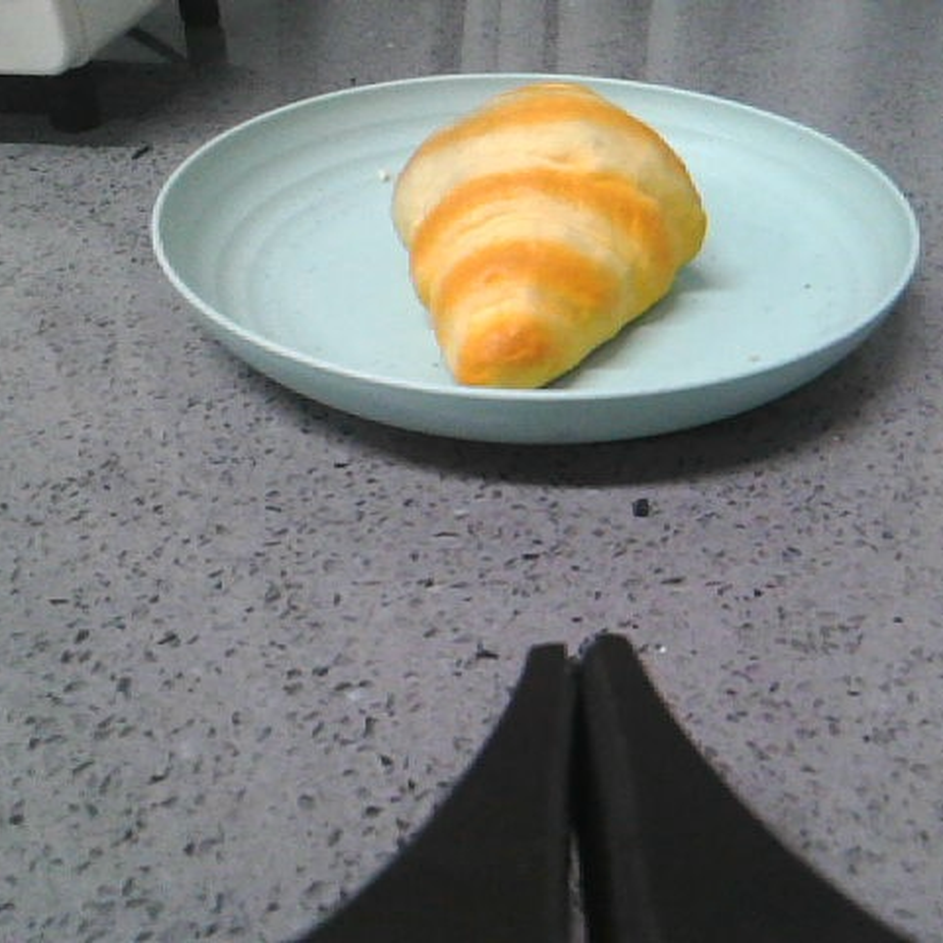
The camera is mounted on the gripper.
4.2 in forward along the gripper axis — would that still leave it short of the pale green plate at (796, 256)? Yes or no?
yes
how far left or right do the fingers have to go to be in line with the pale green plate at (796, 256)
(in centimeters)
6.4 to the right
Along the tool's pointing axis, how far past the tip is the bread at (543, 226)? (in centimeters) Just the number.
13.2
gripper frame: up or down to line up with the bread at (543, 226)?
up
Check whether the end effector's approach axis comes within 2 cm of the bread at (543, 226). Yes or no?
no
